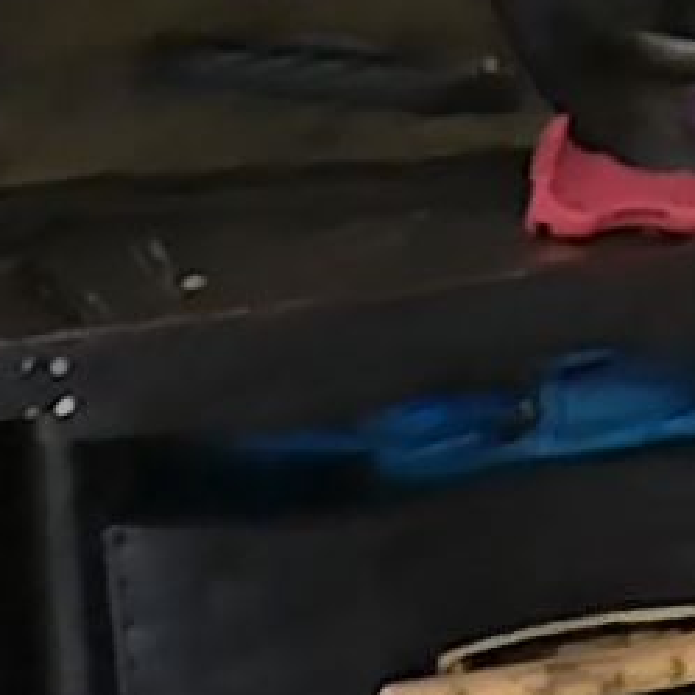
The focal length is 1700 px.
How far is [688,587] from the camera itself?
56.2 cm

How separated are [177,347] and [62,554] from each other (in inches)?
3.94

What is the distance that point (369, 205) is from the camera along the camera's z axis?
1.902 ft

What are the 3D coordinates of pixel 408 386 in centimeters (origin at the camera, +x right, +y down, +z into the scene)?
(1.9, 1.2, 53.7)

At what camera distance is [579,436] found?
534 mm

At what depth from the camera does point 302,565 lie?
0.523 m

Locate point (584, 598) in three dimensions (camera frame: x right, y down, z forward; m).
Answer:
(0.077, 0.081, 0.558)

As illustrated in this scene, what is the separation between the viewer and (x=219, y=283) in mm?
532

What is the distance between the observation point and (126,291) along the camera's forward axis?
0.525 meters

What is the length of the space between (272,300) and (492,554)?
0.353ft

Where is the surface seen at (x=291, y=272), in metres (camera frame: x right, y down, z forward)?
(-0.018, -0.024, 0.534)

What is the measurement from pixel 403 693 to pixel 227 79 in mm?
242

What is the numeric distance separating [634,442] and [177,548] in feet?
0.480

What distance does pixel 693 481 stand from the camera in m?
0.547

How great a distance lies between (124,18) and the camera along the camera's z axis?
70.0 cm

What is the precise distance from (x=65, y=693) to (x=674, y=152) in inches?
12.05

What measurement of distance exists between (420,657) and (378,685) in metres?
0.016

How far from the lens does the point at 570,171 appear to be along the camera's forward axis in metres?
0.563
